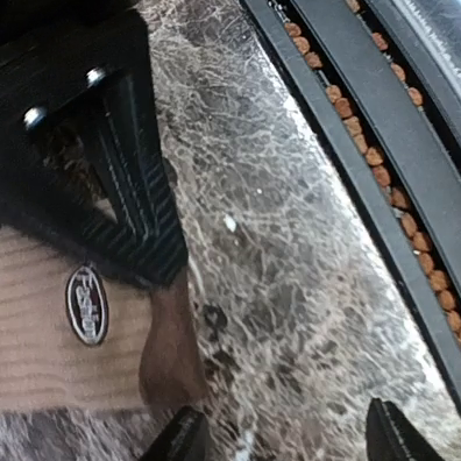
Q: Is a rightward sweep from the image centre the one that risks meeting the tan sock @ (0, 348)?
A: no
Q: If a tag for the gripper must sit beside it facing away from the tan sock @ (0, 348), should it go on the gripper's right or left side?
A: right
